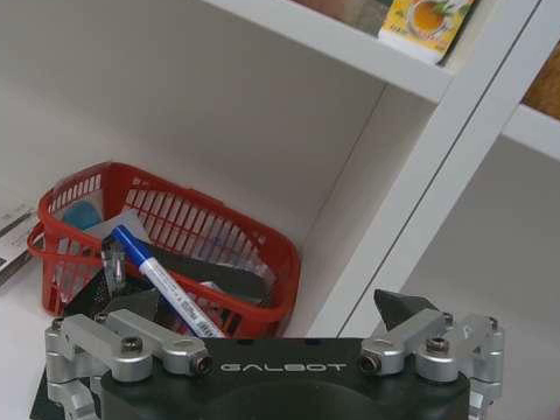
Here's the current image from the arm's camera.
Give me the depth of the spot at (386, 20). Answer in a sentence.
From the lens, the spot at (386, 20) is about 27.6 centimetres away.
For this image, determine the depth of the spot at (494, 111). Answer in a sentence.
The spot at (494, 111) sits 25.5 centimetres from the camera.
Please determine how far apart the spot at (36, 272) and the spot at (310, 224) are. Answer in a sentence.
The estimated distance from the spot at (310, 224) to the spot at (36, 272) is 31.2 centimetres.
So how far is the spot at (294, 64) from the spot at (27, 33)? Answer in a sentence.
A straight line from the spot at (294, 64) to the spot at (27, 33) would be 31.5 centimetres long.
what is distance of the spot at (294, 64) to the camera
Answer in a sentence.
The depth at the spot at (294, 64) is 48.6 centimetres.
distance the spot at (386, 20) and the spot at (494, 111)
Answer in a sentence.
Measured point to point, the spot at (386, 20) and the spot at (494, 111) are 8.3 centimetres apart.
